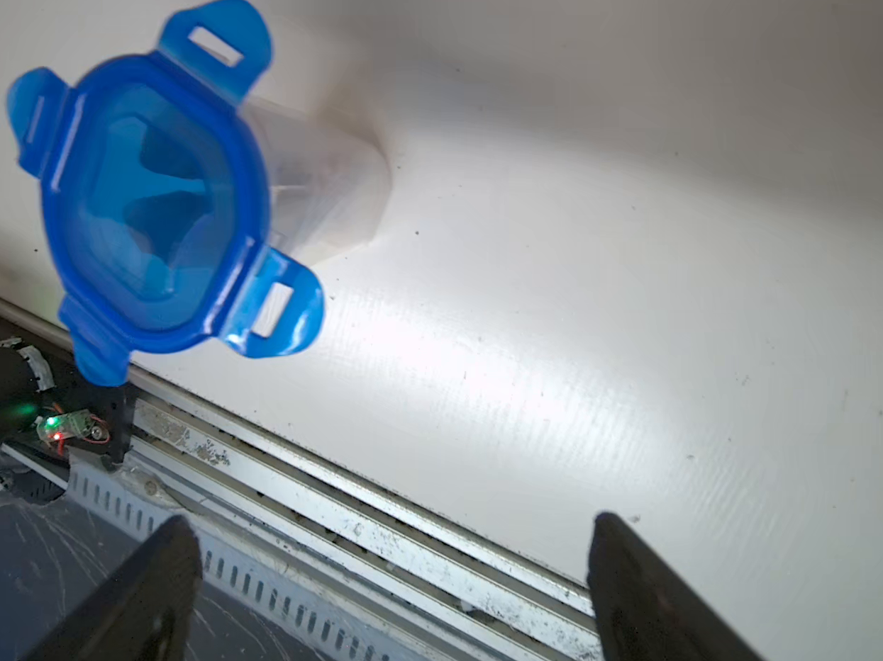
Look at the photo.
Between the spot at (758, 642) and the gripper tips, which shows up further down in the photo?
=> The spot at (758, 642).
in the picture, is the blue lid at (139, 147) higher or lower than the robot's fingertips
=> Higher.
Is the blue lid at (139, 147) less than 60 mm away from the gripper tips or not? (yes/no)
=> No.
